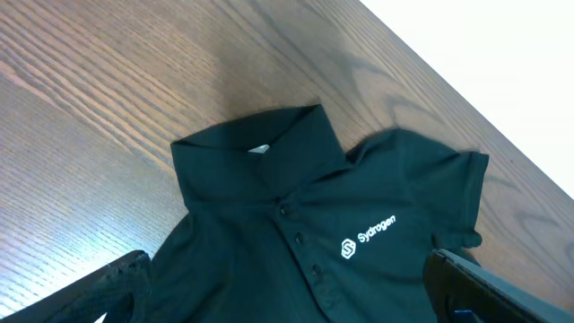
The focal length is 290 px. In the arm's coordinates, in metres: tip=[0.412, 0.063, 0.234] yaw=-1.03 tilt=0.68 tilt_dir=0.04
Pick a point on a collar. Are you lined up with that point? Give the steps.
Collar: pixel (303, 156)
Spot straight below the gripper: (208, 218)
Error right in the image ≈ 0.109 m
Error up in the image ≈ 0.075 m
Image right, in the arm's axes = (cos(yaw), sin(yaw)) = (cos(-1.03), sin(-1.03)) = (0.515, -0.857)
Image up, in the arm's axes = (-sin(yaw), cos(yaw)) = (0.857, 0.515)
Move = error right × image right + error up × image up = 0.109 × (0.515, -0.857) + 0.075 × (0.857, 0.515) = (0.120, -0.055) m
Goal = tip + move = (0.412, 0.063) + (0.120, -0.055) = (0.532, 0.008) m
Length of the move = √(0.120² + (-0.055)²) = 0.132 m
Lined up (within 0.02 m)? 0.132 ≥ 0.02, so no
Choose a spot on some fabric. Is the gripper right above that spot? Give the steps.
Fabric: pixel (303, 240)
Spot straight below the gripper: (208, 218)
Error right in the image ≈ 0.110 m
Error up in the image ≈ -0.028 m
Image right, in the arm's axes = (cos(yaw), sin(yaw)) = (cos(-1.03), sin(-1.03)) = (0.515, -0.857)
Image up, in the arm's axes = (-sin(yaw), cos(yaw)) = (0.857, 0.515)
Move = error right × image right + error up × image up = 0.110 × (0.515, -0.857) + (-0.028) × (0.857, 0.515) = (0.033, -0.109) m
Goal = tip + move = (0.412, 0.063) + (0.033, -0.109) = (0.445, -0.046) m
Length of the move = √(0.033² + (-0.109)²) = 0.114 m
Lined up (within 0.02 m)? 0.114 ≥ 0.02, so no
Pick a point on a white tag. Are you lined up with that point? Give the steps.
White tag: pixel (260, 149)
Spot straight below the gripper: (208, 218)
Error right in the image ≈ 0.057 m
Error up in the image ≈ 0.081 m
Image right, in the arm's axes = (cos(yaw), sin(yaw)) = (cos(-1.03), sin(-1.03)) = (0.515, -0.857)
Image up, in the arm's axes = (-sin(yaw), cos(yaw)) = (0.857, 0.515)
Move = error right × image right + error up × image up = 0.057 × (0.515, -0.857) + 0.081 × (0.857, 0.515) = (0.099, -0.007) m
Goal = tip + move = (0.412, 0.063) + (0.099, -0.007) = (0.511, 0.056) m
Length of the move = √(0.099² + (-0.007)²) = 0.099 m
Lined up (within 0.02 m)? 0.099 ≥ 0.02, so no
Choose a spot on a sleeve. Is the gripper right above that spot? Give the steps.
Sleeve: pixel (443, 171)
Spot straight below the gripper: (208, 218)
Error right in the image ≈ 0.335 m
Error up in the image ≈ 0.064 m
Image right, in the arm's axes = (cos(yaw), sin(yaw)) = (cos(-1.03), sin(-1.03)) = (0.515, -0.857)
Image up, in the arm's axes = (-sin(yaw), cos(yaw)) = (0.857, 0.515)
Move = error right × image right + error up × image up = 0.335 × (0.515, -0.857) + 0.064 × (0.857, 0.515) = (0.227, -0.254) m
Goal = tip + move = (0.412, 0.063) + (0.227, -0.254) = (0.639, -0.191) m
Length of the move = √(0.227² + (-0.254)²) = 0.341 m
Lined up (within 0.02 m)? 0.341 ≥ 0.02, so no
